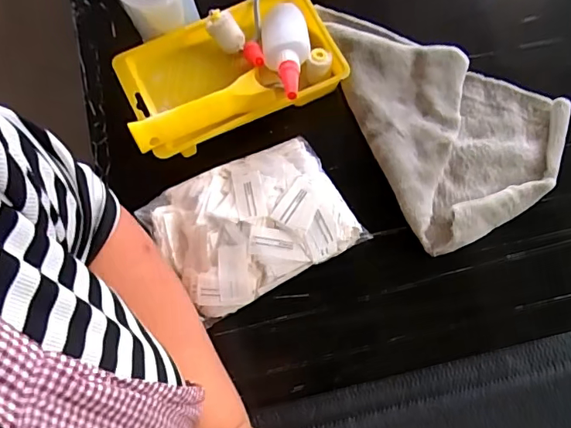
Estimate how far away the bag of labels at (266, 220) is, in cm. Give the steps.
Edge pixels: (173, 270), (333, 182)
Real size ≈ 16.8 cm
Size in the image = sqrt((333 - 173)^2 + (270 - 182)^2) = 183 px
Focal length ≈ 470 px
Depth = focal length * real size / size in the image = 470 * 16.8 / 183 = 43.1 cm
